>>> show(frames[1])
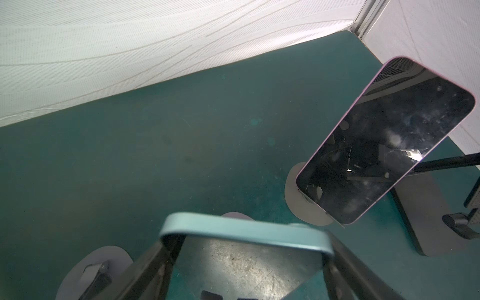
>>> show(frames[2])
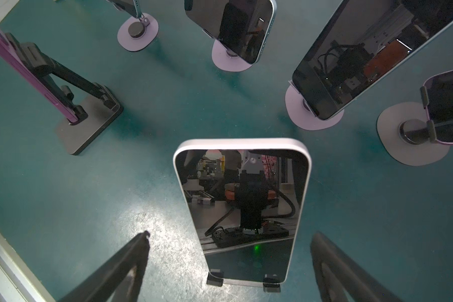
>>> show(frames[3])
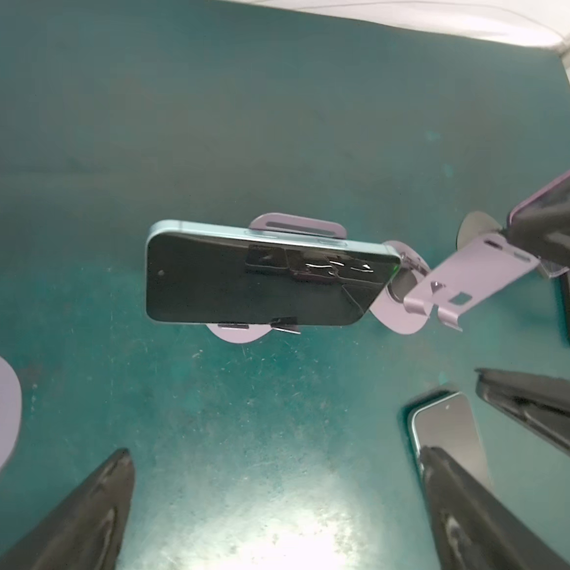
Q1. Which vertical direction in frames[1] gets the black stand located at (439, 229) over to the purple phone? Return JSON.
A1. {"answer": "up"}

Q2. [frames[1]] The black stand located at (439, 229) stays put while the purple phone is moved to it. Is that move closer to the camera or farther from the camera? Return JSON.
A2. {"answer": "farther"}

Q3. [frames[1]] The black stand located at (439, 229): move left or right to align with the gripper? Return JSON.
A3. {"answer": "left"}

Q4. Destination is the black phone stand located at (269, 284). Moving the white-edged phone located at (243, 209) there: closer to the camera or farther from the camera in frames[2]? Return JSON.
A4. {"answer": "farther"}

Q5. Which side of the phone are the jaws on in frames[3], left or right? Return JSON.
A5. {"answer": "right"}

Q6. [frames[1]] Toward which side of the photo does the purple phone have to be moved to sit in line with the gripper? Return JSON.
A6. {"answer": "left"}

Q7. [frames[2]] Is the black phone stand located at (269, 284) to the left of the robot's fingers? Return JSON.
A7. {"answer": false}

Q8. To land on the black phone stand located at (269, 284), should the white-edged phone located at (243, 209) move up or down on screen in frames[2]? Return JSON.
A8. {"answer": "down"}

